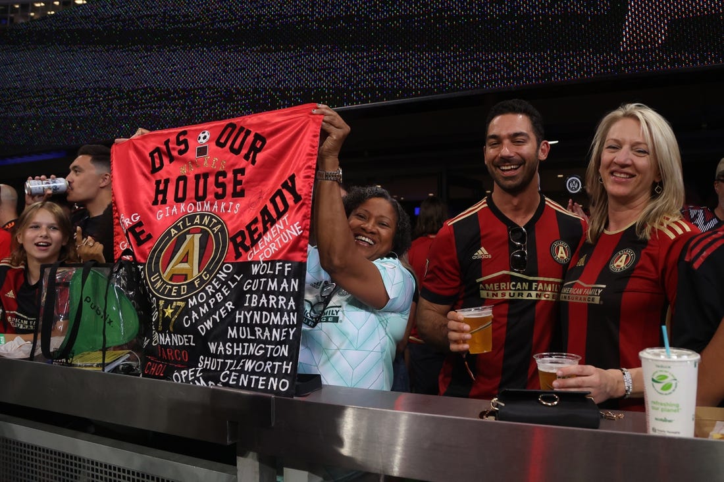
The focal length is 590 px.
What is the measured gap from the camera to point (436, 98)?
3643mm

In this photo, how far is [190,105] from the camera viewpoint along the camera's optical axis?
4.51 metres

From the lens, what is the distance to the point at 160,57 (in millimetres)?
4691

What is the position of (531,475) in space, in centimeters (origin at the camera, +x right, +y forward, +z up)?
(29, 101, -40)

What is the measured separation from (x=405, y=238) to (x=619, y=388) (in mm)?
975

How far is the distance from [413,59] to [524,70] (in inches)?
27.7

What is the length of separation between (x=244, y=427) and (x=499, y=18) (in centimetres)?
295

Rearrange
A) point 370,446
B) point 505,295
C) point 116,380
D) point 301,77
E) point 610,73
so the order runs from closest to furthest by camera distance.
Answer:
point 370,446, point 116,380, point 505,295, point 610,73, point 301,77

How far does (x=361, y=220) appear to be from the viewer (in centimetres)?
203

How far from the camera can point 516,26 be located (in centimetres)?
339

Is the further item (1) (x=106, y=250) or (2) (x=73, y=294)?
(1) (x=106, y=250)

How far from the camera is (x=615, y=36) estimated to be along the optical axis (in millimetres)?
3121

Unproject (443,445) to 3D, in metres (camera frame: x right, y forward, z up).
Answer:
(0.15, 1.08, -0.37)

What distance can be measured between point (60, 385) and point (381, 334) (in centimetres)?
88

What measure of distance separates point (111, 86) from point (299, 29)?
1866 millimetres

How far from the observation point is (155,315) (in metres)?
1.57

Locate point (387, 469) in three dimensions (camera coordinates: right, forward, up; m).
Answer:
(0.05, 1.13, -0.44)

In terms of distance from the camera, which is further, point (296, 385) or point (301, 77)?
point (301, 77)

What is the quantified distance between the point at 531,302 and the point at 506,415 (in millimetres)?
931

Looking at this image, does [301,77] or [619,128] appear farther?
[301,77]

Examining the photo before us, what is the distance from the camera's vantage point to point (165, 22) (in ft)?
15.4

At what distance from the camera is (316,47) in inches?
159

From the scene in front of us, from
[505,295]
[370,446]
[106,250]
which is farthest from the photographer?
[106,250]
